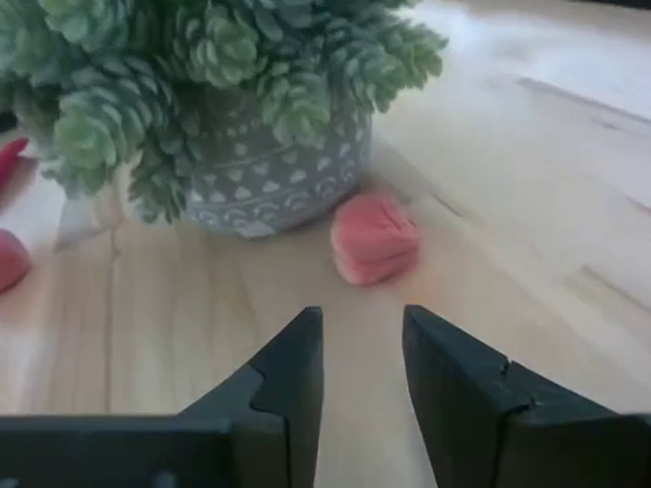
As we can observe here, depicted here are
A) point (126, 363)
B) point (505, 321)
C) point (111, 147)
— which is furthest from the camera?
point (126, 363)

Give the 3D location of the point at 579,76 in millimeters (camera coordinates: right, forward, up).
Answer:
(128, 221, 84)

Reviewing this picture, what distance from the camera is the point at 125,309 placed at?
0.570 ft

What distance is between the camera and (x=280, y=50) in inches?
4.36

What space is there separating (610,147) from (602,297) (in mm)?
80

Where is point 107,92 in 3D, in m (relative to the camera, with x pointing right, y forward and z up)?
(-0.052, 0.103, 0.036)

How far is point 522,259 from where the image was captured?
142 mm

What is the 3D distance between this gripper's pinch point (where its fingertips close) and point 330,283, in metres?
0.05

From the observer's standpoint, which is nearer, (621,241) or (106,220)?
(621,241)

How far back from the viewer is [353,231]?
0.472ft

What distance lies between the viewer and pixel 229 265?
0.584 feet

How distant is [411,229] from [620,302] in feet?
0.20

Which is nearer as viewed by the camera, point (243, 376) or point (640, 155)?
point (243, 376)

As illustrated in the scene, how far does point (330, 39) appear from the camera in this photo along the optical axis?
0.387 ft

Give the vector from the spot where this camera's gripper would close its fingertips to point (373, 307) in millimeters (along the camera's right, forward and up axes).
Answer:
(6, 33, -2)

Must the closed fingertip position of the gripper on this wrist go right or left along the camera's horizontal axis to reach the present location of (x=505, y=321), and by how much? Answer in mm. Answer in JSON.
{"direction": "right", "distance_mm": 42}

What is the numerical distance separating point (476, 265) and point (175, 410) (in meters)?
0.10

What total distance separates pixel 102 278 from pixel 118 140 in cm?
11.0

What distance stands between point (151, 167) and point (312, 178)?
53mm

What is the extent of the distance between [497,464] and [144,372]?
0.12 metres

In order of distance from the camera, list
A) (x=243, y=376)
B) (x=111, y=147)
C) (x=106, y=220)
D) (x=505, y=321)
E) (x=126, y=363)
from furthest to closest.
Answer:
(x=106, y=220), (x=126, y=363), (x=505, y=321), (x=111, y=147), (x=243, y=376)

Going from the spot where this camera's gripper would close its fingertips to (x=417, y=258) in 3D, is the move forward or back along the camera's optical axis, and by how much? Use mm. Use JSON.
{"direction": "forward", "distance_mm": 44}

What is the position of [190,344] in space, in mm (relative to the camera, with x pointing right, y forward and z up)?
(-47, 151, -35)

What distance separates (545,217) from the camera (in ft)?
0.50

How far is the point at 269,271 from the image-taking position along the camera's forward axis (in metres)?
0.17

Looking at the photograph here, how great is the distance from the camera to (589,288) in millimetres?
127

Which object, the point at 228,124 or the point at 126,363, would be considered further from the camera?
the point at 126,363
